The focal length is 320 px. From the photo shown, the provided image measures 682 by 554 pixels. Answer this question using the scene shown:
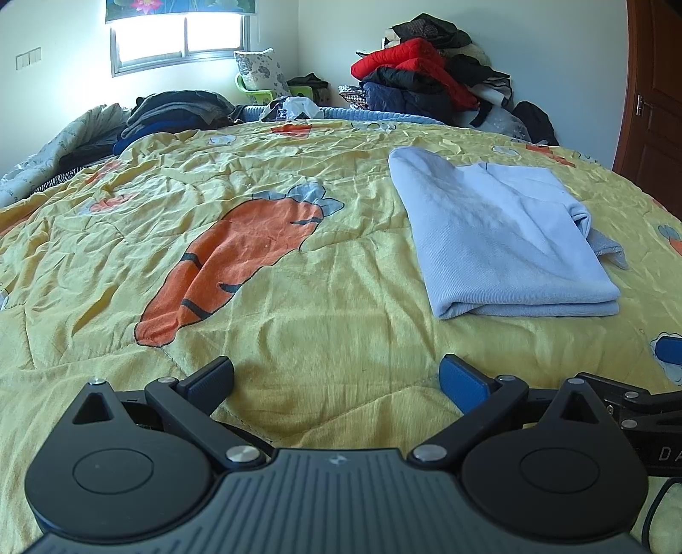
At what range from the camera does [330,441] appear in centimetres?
11.6

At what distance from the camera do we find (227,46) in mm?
1819

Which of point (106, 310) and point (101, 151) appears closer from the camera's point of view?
point (106, 310)

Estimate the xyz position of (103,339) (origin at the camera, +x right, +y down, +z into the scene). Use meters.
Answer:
(-0.139, 0.033, 0.151)

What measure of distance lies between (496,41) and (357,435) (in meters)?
2.289

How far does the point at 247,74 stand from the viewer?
1.743 metres

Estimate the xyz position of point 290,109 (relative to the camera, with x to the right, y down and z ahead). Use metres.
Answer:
(-0.129, -0.487, 0.791)

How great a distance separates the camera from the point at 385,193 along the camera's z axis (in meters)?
0.305

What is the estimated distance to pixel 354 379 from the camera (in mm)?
141

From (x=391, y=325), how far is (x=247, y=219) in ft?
0.549

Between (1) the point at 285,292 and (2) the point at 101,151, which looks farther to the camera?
(2) the point at 101,151

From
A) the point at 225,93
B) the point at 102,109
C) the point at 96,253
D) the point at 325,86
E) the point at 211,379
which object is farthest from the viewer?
the point at 325,86

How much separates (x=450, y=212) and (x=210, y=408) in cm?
18.9

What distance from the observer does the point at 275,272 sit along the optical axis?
0.204 m

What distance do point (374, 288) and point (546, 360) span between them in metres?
0.110

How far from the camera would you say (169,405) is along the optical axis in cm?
7.3

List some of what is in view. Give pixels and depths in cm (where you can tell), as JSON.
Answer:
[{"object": "light blue garment", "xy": [503, 239], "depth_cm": 19.4}, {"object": "yellow carrot-print quilt", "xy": [299, 298], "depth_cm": 18.4}, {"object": "brown door", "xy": [652, 107]}]

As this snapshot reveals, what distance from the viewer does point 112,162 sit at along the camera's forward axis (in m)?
0.466
